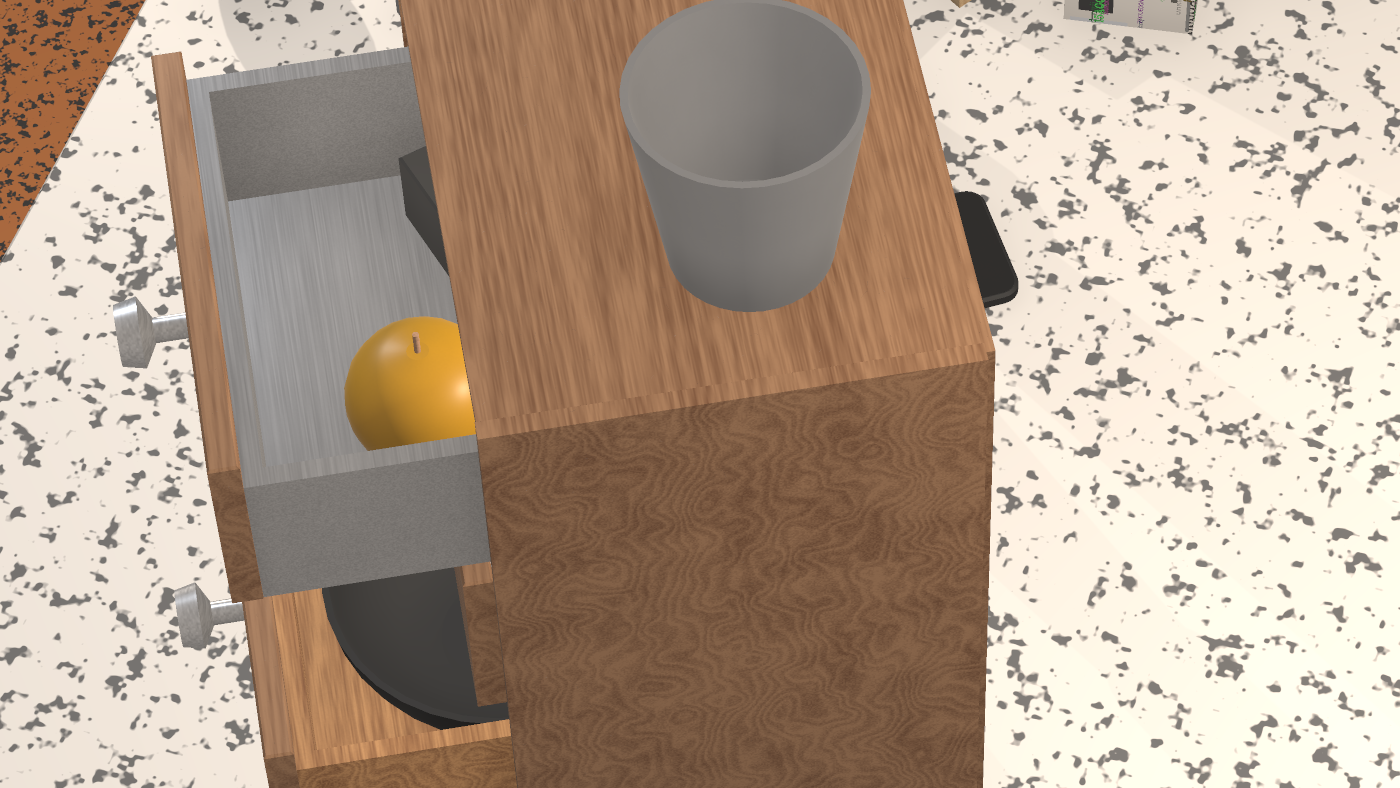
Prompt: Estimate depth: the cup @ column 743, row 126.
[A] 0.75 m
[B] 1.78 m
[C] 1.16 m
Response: B

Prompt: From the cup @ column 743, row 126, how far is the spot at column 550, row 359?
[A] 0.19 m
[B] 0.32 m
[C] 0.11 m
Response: C

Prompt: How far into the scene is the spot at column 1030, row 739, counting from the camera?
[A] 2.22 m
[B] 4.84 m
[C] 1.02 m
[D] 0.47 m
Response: A

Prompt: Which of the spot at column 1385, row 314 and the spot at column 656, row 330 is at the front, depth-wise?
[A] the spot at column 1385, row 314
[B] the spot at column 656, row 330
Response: B

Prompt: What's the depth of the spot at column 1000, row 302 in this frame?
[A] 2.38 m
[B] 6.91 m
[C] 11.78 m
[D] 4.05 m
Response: A

